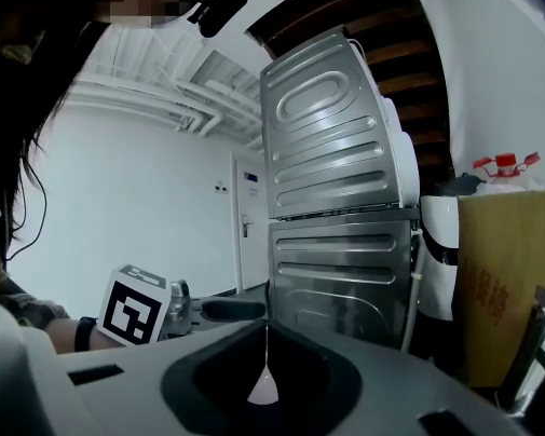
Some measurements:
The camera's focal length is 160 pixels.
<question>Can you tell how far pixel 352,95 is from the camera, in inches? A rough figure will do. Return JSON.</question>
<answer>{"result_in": 18}</answer>
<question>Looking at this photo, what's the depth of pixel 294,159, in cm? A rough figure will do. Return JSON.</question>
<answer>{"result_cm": 59}</answer>
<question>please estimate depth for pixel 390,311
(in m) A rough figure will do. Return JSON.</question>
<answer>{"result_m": 0.35}</answer>
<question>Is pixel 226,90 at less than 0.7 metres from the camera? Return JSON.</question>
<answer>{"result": false}</answer>
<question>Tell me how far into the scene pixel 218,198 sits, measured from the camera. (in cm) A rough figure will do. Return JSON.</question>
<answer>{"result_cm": 208}</answer>
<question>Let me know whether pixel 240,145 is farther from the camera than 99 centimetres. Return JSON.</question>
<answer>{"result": true}</answer>
